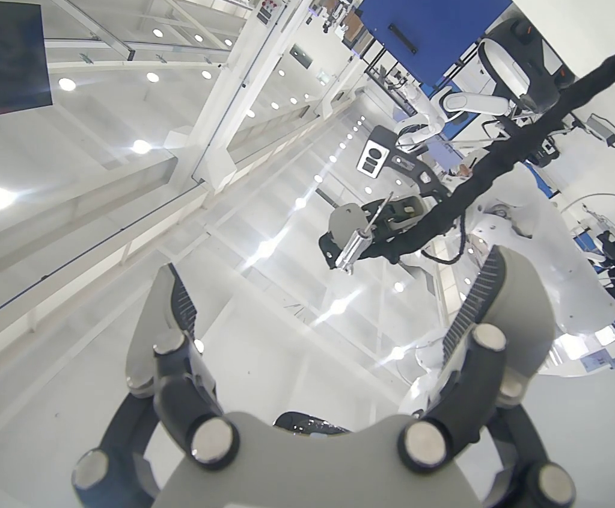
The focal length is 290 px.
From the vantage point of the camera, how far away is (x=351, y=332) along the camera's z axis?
536.5 centimetres

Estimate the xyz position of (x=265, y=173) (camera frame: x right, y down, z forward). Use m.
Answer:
(-0.906, -1.883, 6.555)

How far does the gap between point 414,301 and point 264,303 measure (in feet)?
9.972

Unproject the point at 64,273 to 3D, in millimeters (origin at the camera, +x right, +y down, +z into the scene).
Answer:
(-3249, 261, 3761)

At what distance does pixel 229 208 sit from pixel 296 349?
3.098 m

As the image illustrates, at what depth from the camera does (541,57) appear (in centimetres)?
145.4

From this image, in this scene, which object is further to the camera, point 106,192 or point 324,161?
point 324,161

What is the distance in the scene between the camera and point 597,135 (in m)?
1.590

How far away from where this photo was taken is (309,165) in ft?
22.659

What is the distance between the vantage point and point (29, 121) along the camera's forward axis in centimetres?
365.4

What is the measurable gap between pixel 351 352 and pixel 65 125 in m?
5.814

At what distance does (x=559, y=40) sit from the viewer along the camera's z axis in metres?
0.500

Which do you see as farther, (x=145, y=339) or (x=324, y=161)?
(x=324, y=161)

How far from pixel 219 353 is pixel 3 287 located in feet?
9.645

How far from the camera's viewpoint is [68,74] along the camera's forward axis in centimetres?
407.0

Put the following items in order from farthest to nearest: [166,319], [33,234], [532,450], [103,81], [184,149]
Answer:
[184,149] > [103,81] > [33,234] > [166,319] > [532,450]

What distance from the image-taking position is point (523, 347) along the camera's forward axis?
0.246 feet

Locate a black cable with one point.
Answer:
(523, 148)
